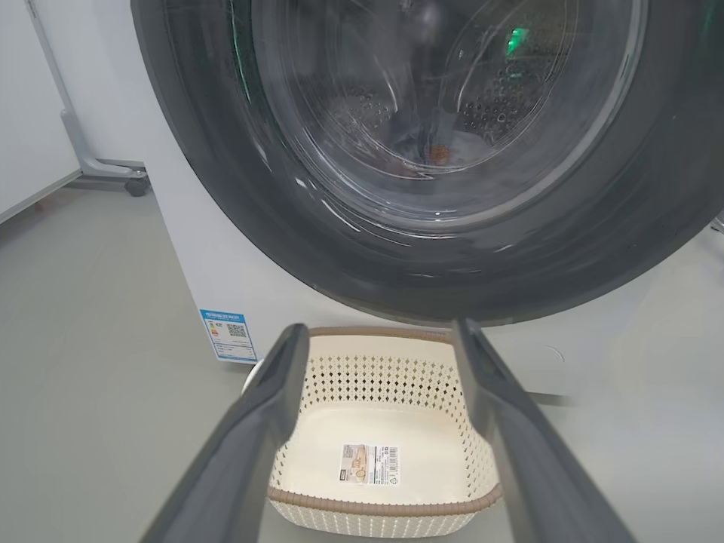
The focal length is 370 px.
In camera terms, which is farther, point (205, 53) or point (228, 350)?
point (228, 350)

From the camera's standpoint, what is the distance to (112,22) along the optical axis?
0.307 meters

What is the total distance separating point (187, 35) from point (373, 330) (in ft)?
1.168

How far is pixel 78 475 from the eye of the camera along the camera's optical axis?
0.414 m

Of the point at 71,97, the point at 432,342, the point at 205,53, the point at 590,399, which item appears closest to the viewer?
the point at 205,53

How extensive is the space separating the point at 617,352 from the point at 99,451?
0.906 meters

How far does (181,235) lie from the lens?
1.459 feet

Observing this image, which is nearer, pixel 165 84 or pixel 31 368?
pixel 165 84

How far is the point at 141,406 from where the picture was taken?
0.495 metres

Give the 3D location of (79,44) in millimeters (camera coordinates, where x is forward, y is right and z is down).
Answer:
(976, -740, -598)

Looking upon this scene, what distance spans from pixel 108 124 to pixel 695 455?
1593 millimetres

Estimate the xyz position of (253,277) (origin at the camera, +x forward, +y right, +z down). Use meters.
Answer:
(0.464, -0.134, 0.008)

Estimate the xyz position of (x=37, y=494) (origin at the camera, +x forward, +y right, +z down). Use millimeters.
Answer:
(390, -361, 247)

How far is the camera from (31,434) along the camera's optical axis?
1.442ft

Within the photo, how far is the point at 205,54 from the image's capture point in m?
0.308

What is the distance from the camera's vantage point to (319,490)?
43.7 centimetres

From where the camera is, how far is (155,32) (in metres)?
0.291

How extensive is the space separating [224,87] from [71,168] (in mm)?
1109

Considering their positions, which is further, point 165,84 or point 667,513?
point 667,513

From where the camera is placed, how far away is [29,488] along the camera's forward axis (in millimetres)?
393

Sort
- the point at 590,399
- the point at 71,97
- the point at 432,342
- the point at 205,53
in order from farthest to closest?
the point at 71,97
the point at 590,399
the point at 432,342
the point at 205,53

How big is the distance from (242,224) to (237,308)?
156 mm
